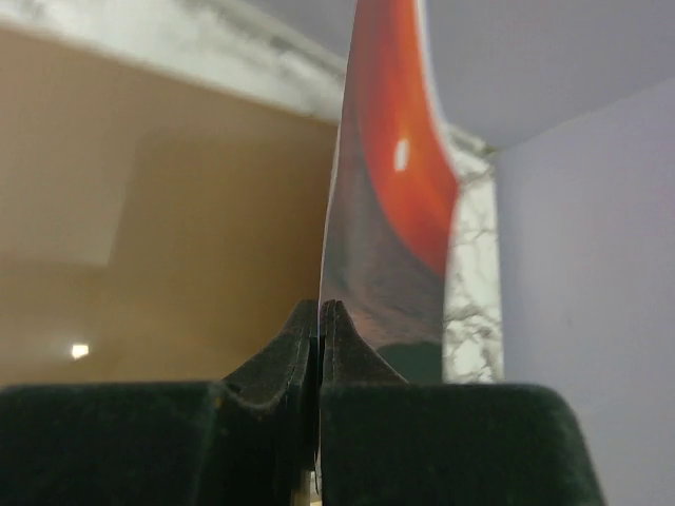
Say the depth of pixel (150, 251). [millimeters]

283

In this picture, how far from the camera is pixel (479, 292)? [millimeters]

518

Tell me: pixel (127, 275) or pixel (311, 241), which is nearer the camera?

pixel (127, 275)

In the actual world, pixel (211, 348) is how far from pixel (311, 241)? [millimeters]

126

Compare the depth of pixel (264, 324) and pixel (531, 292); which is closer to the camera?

pixel (264, 324)

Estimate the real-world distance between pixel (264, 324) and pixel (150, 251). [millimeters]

100

